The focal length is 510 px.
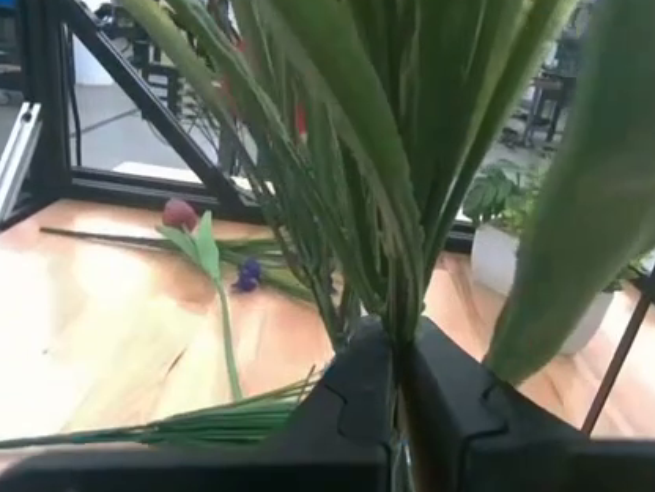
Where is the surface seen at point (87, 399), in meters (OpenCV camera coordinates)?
(-0.149, 0.096, 0.320)

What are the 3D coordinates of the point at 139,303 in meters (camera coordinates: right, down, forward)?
(-0.157, 0.048, 0.433)

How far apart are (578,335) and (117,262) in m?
0.425

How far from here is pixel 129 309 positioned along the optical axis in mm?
421

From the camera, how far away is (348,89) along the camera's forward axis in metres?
0.079

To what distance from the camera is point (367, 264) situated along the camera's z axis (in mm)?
101

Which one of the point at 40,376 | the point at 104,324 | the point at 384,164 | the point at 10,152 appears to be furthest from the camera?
the point at 10,152

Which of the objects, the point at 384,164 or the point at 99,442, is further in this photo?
the point at 99,442

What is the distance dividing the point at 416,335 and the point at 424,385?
0.57 inches

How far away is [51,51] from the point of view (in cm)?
56.9

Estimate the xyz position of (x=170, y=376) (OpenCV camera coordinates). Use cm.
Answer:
(-10.7, 8.9, 35.2)

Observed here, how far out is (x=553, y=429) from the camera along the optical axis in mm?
60

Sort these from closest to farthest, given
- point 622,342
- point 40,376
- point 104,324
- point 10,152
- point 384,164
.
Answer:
1. point 384,164
2. point 622,342
3. point 40,376
4. point 104,324
5. point 10,152

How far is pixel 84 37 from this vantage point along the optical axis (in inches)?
22.23

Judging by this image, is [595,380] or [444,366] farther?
[595,380]

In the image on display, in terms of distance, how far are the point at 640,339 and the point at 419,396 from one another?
0.495m

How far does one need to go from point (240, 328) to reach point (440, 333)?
0.338 m

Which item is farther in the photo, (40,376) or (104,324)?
(104,324)

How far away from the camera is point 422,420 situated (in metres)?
0.080

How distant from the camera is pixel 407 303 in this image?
0.100 m

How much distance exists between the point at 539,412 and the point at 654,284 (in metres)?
0.252

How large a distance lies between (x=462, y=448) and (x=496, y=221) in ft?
1.548

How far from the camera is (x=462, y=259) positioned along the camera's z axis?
609 millimetres
